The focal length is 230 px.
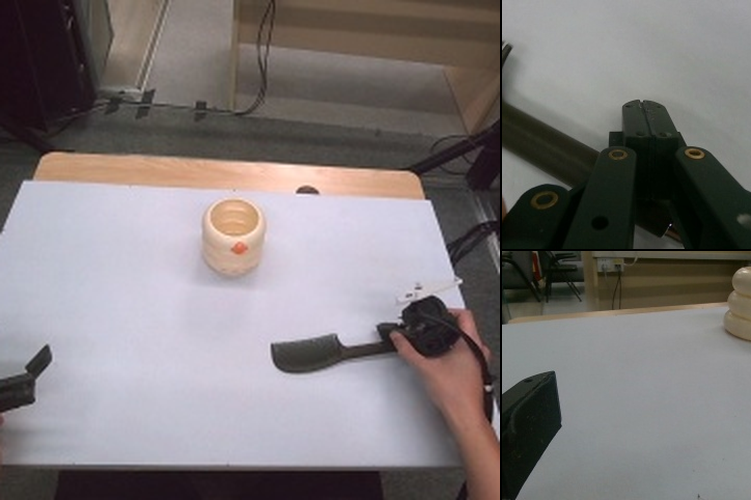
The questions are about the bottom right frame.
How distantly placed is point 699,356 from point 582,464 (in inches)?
8.27

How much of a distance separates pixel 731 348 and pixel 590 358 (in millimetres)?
205

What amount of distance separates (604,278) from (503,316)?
2.182ft

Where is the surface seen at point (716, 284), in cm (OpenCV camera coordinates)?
(71.9, -72.7, 174.0)

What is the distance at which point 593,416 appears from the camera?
202 mm

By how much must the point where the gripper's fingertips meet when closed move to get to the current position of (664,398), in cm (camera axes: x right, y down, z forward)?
(1.8, 2.1, 11.1)

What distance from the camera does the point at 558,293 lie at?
3589 millimetres

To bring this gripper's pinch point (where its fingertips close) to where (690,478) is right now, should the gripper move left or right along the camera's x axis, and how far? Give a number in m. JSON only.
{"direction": "right", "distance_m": 0.023}

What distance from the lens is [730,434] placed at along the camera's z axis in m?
0.181

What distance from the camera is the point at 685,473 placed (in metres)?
0.152

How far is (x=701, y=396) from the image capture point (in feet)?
0.736

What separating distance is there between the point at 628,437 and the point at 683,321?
0.306 meters

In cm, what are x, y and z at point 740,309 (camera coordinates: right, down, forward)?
(17.4, -10.1, 33.1)

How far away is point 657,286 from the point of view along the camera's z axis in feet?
5.373

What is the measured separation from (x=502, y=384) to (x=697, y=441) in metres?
0.203

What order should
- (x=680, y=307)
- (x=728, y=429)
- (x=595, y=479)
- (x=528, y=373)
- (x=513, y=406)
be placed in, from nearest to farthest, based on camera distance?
(x=513, y=406) → (x=595, y=479) → (x=728, y=429) → (x=528, y=373) → (x=680, y=307)

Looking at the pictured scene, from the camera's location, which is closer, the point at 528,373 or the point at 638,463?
the point at 638,463

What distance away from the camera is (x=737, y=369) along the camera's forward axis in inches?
10.60

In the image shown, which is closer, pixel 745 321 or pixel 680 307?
pixel 745 321

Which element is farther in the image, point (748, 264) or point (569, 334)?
point (748, 264)

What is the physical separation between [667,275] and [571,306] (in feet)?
5.466

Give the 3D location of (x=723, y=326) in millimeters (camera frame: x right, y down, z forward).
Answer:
(178, -90, 398)

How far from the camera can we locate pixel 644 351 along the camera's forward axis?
1.021ft

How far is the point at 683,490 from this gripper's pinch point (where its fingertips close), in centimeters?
8.0

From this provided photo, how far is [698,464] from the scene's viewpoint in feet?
0.517

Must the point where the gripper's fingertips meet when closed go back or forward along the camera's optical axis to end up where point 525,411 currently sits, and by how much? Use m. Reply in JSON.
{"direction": "back", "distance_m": 0.039}

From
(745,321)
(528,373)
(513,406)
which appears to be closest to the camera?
(513,406)
